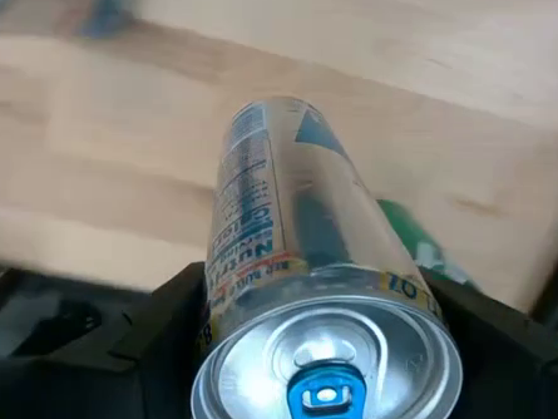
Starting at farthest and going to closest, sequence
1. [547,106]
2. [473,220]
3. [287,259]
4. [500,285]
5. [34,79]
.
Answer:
[500,285]
[473,220]
[547,106]
[34,79]
[287,259]

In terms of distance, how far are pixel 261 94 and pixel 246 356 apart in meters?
0.203

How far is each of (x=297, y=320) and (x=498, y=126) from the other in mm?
254

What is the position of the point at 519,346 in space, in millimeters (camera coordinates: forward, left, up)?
(66, -39, -22)

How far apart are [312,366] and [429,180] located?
233 mm

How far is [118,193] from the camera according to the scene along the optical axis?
10.70 inches

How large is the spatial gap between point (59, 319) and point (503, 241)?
34.0cm

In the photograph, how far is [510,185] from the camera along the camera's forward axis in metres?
0.288

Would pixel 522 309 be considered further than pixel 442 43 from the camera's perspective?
Yes

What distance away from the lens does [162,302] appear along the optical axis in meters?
0.080

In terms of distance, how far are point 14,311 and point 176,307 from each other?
0.291 metres

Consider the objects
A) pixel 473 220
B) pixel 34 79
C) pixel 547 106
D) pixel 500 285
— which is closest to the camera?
pixel 34 79

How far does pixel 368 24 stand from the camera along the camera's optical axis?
0.242 m

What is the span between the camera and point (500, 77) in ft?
0.850

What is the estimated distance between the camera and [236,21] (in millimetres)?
237

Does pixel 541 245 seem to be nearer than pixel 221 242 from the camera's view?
No

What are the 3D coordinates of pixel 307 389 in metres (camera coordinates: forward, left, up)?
(0.077, -0.005, -0.034)

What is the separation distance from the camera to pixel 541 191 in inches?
11.46

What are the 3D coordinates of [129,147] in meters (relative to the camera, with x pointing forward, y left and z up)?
(0.260, 0.096, 0.040)

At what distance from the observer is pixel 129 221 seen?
11.01 inches

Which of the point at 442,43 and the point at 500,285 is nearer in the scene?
the point at 442,43

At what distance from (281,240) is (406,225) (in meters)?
0.206

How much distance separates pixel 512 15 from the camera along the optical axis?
0.246 m
